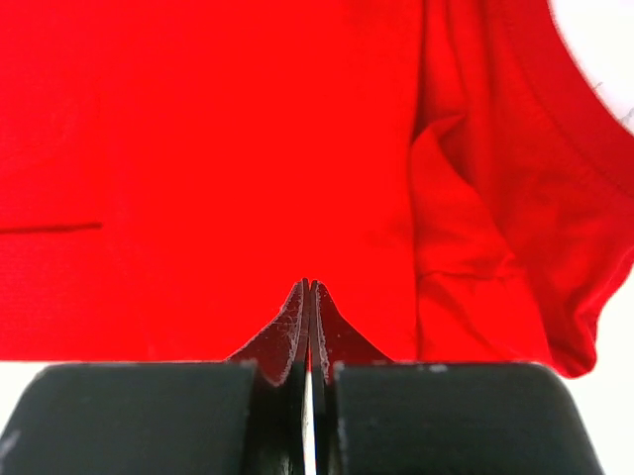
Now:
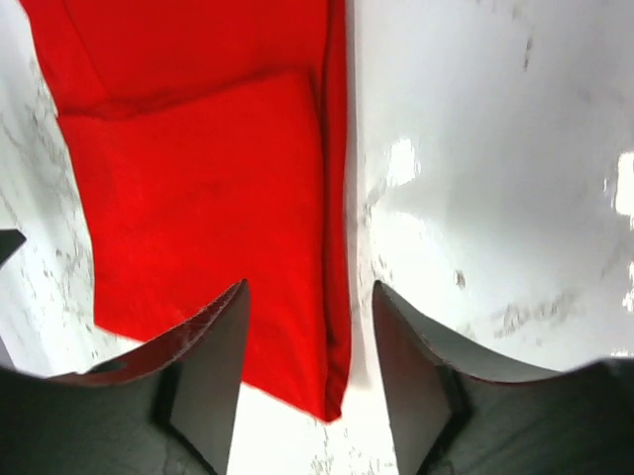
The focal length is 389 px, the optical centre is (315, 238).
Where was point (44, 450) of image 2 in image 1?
on the gripper
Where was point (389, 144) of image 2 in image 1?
out of view
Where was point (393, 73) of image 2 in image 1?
out of view
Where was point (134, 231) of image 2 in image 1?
out of view
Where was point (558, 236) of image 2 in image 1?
out of view
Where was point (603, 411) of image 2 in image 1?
on the gripper
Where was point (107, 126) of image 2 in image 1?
out of view
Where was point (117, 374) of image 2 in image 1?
on the gripper
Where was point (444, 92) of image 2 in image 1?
out of view
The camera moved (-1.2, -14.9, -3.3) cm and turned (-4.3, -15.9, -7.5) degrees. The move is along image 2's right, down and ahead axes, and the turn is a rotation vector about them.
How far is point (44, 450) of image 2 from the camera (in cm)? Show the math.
In image 1: it moves with the camera, so can't triangulate
Depth ≈ 4.2 cm
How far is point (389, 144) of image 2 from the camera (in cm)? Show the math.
In image 1: out of view, so can't triangulate
Depth ≈ 17.6 cm
